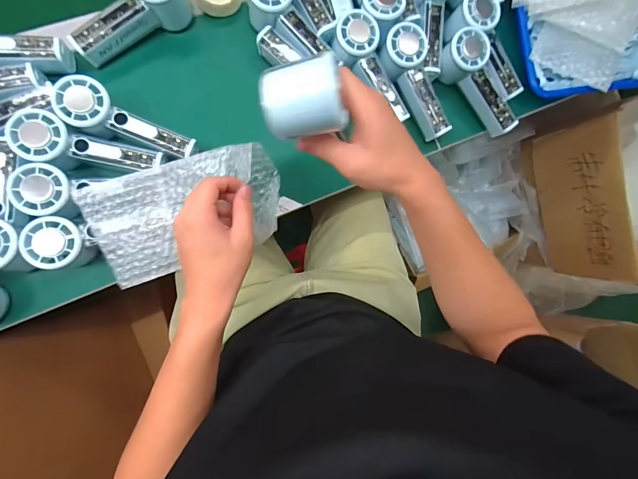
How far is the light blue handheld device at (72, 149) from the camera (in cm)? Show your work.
Endpoints: (10, 119), (156, 167)
Physical size ~ 18.6 cm
Size in the image = sqrt((156 - 10)**2 + (167 - 119)**2) = 154 px
Focal length ~ 320 px
Distance from the camera = focal length * physical size / size in the image = 320 * 18.6 / 154 = 38.6 cm
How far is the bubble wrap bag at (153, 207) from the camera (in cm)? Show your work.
Endpoints: (96, 241), (280, 179)
Physical size ~ 22.1 cm
Size in the image = sqrt((280 - 96)**2 + (241 - 179)**2) = 194 px
Distance from the camera = focal length * physical size / size in the image = 320 * 22.1 / 194 = 36.5 cm
